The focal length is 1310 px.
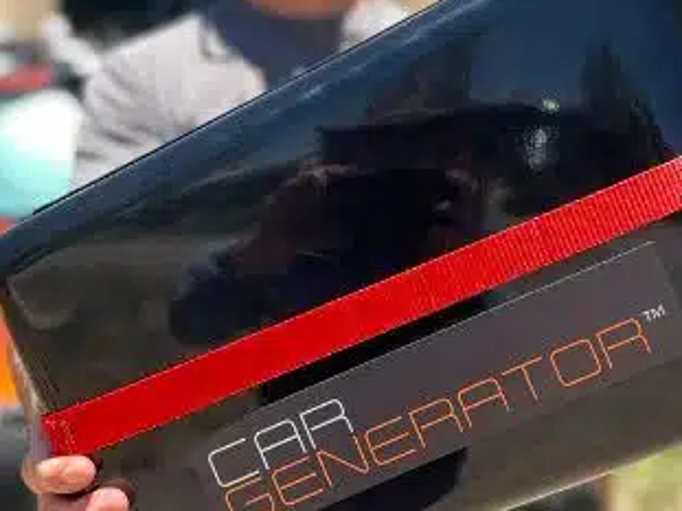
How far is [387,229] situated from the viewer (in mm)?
1108

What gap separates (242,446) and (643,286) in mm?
368

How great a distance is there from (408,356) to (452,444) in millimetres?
92

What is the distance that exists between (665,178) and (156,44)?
32.1 inches

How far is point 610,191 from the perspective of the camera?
1080 mm

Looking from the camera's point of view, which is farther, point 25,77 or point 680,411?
point 25,77

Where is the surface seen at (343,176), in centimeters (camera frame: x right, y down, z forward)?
(0, -7, 112)

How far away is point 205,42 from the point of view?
1.68 m

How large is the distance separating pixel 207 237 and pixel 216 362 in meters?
0.11

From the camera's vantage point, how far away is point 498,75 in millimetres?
1110

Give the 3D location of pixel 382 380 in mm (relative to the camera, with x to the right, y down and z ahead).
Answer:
(35, 105, 1107)

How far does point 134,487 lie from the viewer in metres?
1.19

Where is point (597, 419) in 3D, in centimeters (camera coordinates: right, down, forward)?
(22, 14, 112)

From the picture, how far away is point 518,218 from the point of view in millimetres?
1089

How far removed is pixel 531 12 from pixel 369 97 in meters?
0.16

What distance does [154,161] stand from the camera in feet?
3.78

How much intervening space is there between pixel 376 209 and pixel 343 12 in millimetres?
670

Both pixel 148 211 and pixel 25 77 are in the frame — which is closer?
pixel 148 211

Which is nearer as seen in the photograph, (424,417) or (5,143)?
(424,417)

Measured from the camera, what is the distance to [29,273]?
1.16 meters

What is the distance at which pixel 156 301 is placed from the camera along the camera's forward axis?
1143mm
